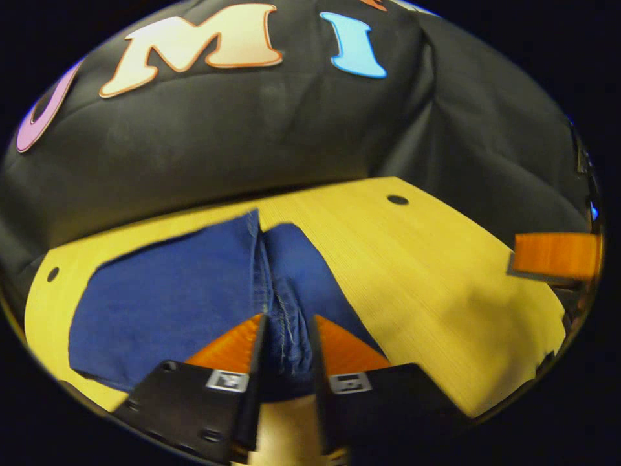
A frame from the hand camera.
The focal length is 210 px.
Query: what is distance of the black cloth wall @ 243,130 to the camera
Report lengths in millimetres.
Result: Roughly 298 mm from the viewpoint.
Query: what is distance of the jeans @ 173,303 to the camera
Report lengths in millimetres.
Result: Roughly 155 mm from the viewpoint.
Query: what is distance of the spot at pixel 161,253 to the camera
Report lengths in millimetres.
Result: Roughly 205 mm from the viewpoint.
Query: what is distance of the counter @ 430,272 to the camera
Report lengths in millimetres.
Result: Roughly 252 mm from the viewpoint.
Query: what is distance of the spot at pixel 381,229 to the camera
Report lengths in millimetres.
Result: Roughly 331 mm from the viewpoint.
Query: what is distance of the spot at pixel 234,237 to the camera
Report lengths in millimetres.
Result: Roughly 231 mm from the viewpoint.
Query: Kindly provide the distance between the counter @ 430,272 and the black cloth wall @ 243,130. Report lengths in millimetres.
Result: 384 mm
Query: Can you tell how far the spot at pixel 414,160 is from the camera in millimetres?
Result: Roughly 455 mm from the viewpoint.
